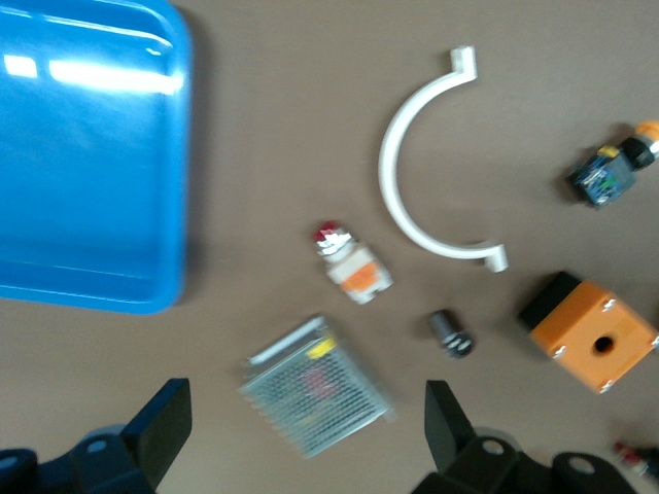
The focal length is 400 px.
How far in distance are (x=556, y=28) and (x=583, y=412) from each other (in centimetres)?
40.6

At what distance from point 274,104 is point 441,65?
146mm

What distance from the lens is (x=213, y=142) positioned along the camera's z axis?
1.152 ft

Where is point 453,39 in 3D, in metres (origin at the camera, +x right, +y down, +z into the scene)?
(0.101, -0.178, 0.332)

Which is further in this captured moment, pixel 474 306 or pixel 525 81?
pixel 474 306

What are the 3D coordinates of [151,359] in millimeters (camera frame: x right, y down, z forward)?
(-190, 114, 418)

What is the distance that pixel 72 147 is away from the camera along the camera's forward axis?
34.7 cm

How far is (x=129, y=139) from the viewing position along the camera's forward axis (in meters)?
0.346

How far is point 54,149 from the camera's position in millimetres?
348

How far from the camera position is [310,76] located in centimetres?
33.8

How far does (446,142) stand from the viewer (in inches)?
14.08

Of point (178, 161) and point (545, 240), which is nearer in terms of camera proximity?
point (178, 161)

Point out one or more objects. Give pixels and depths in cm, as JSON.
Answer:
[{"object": "capacitor", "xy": [450, 332], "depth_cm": 36.9}]

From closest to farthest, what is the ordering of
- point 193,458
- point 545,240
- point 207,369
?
point 545,240, point 207,369, point 193,458

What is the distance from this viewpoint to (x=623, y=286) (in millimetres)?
408

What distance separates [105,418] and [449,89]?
1.606 ft

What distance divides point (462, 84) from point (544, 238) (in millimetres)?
168

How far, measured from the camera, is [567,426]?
1.517ft
